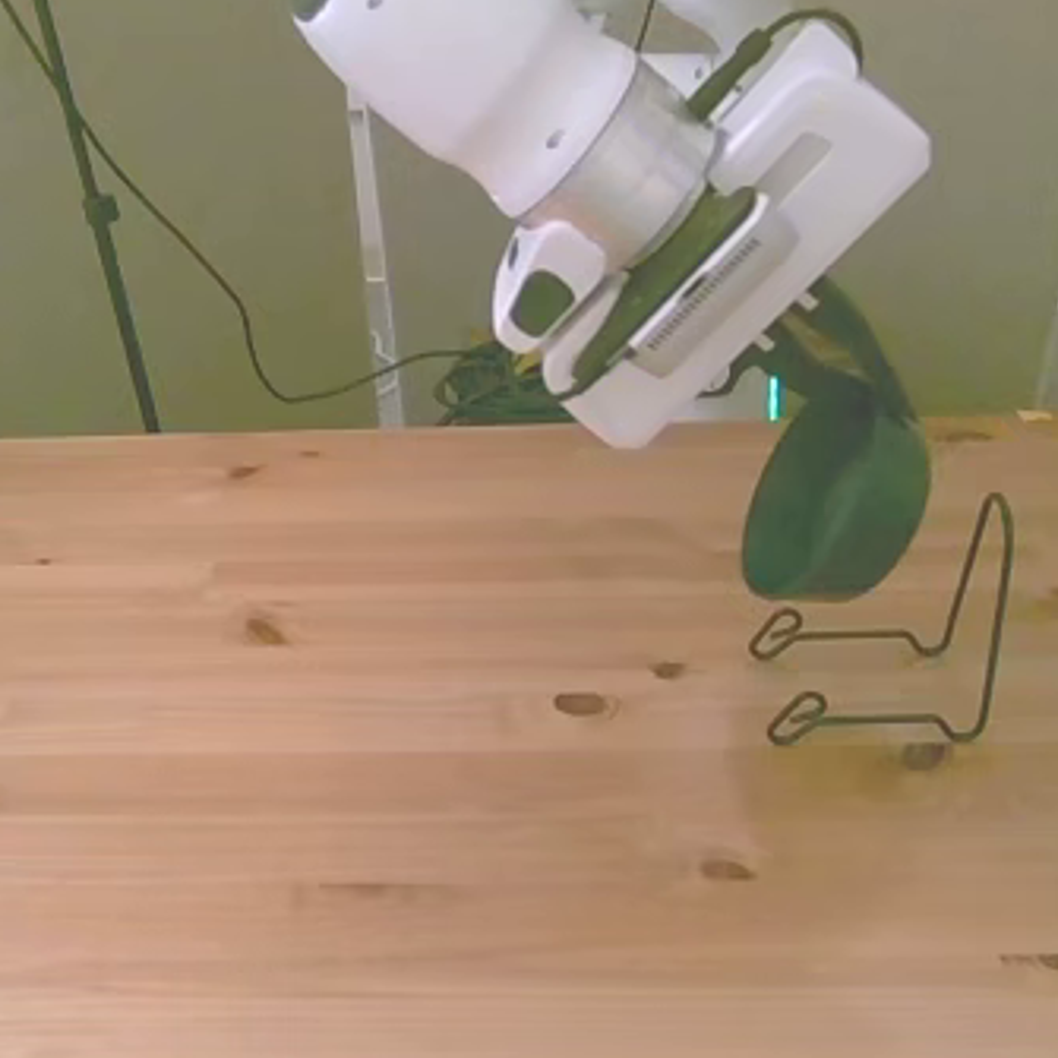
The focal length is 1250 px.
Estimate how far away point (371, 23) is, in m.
0.473
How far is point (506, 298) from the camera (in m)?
0.555
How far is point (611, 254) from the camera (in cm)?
52.6
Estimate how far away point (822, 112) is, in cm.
51.4
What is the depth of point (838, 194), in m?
0.534
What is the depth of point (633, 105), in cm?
50.1
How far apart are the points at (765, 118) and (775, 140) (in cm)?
1.0
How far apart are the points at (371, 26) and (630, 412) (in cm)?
21.3
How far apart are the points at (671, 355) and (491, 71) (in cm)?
16.0
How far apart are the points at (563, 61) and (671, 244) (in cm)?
8.9
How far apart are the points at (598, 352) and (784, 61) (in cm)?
14.8
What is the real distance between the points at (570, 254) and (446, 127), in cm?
7.4
